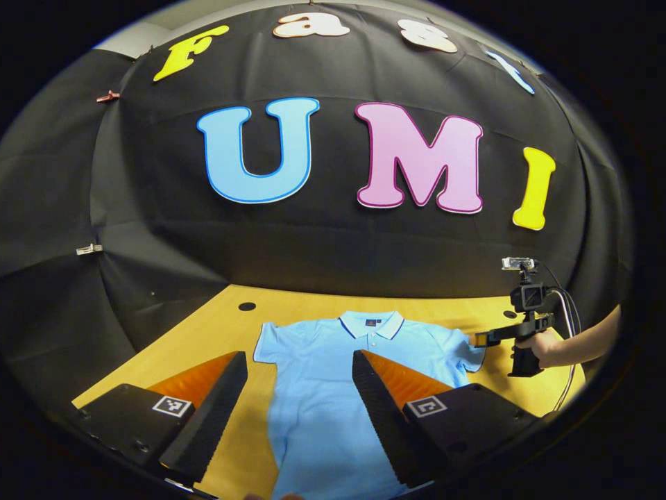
Find the depth of pixel (257,330). Use a full sentence.
=> Along the camera's viewing axis, pixel (257,330) is 18.4 in out.
How much distance separates the camera from pixel (410,150)? Use a full sentence.
=> The range from the camera to pixel (410,150) is 18.1 in.
Depth reading at pixel (140,199)? Use a full sentence.
=> In camera coordinates, pixel (140,199) has a depth of 19.7 in.
